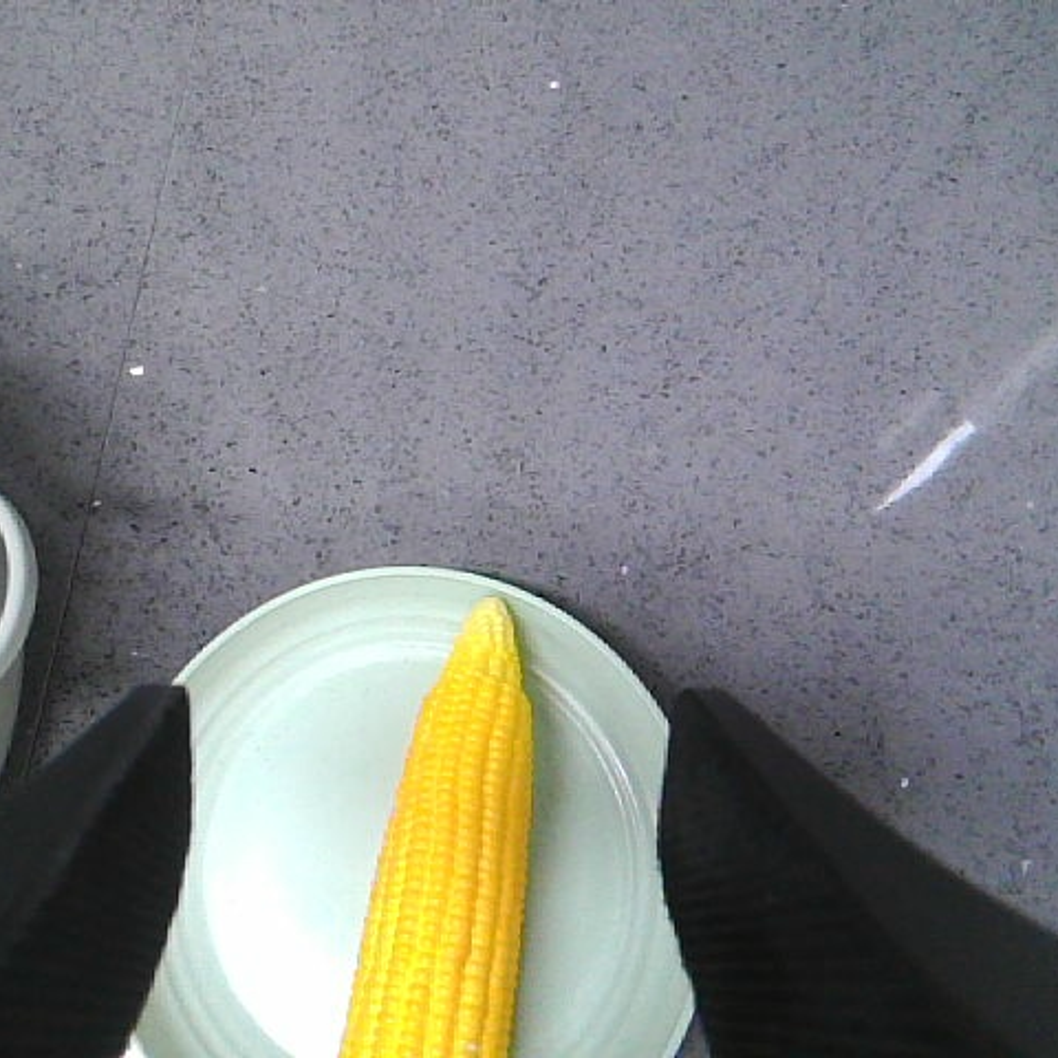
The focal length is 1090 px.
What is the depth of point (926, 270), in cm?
46.3
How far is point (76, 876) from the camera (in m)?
0.082
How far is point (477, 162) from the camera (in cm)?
48.2
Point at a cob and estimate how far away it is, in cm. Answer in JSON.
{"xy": [439, 957], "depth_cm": 32.3}
